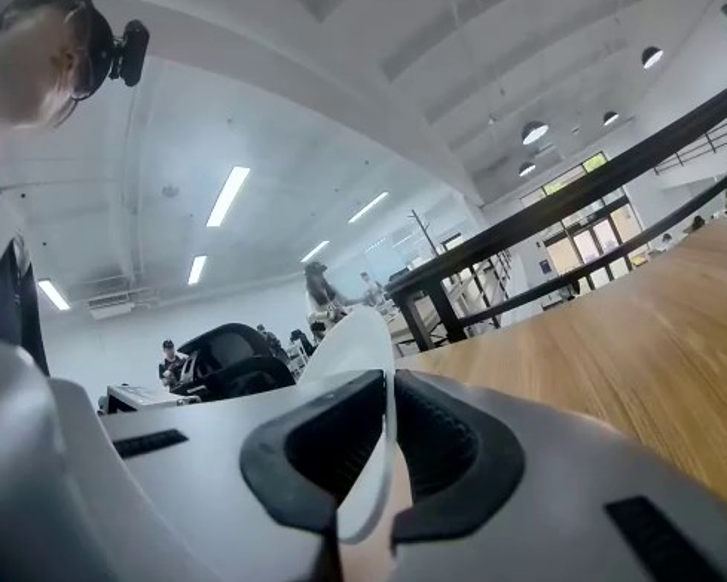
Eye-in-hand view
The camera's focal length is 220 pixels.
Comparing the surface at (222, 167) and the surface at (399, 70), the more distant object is the surface at (222, 167).
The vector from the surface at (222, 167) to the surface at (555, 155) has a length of 29 ft.
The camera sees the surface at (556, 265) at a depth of 21 ft.
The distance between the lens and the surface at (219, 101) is 6 ft.
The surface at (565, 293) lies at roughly 20 ft from the camera.
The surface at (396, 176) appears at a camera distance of 18 ft.
